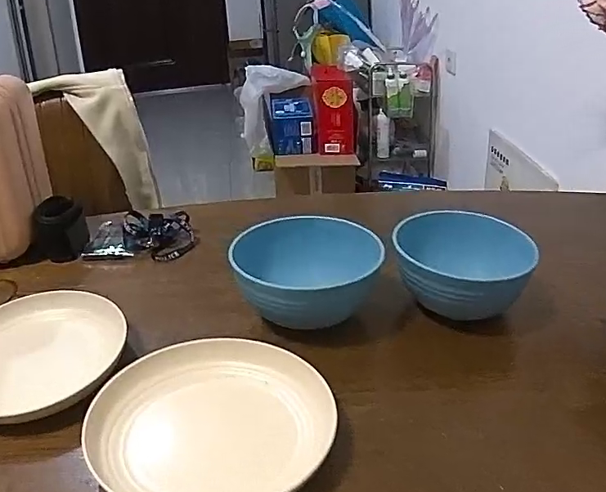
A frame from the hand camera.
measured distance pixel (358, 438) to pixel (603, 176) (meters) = 1.02
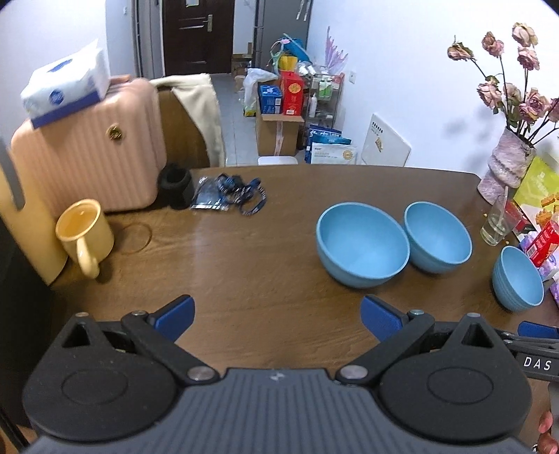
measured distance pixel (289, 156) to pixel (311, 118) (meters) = 0.39
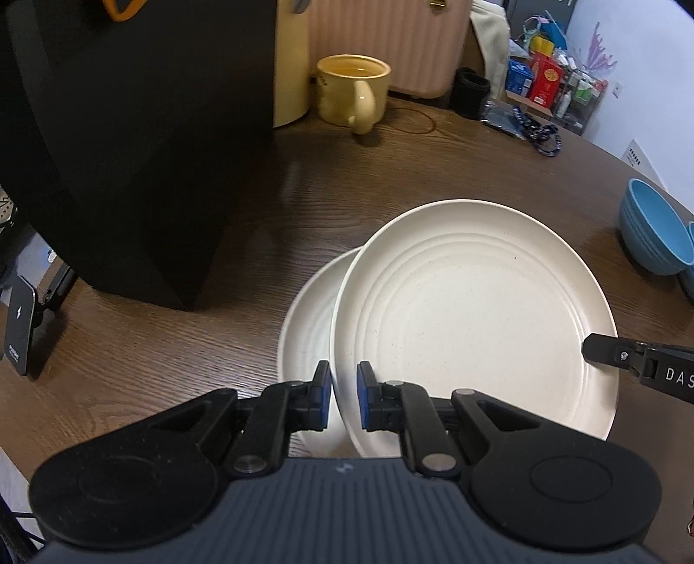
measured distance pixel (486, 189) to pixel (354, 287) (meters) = 0.28
